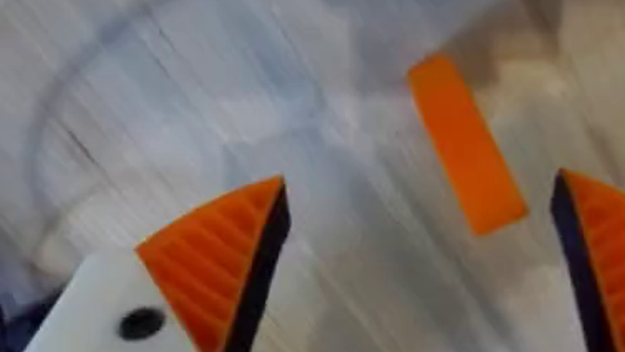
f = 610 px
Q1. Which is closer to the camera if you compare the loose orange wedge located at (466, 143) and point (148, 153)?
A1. loose orange wedge located at (466, 143)

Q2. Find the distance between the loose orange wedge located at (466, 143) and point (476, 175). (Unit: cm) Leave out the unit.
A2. 1

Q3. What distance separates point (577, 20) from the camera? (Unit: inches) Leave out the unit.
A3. 10

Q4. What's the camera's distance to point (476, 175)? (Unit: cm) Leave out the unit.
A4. 19

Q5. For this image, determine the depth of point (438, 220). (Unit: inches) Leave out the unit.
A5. 11

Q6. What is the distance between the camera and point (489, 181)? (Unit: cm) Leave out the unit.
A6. 19

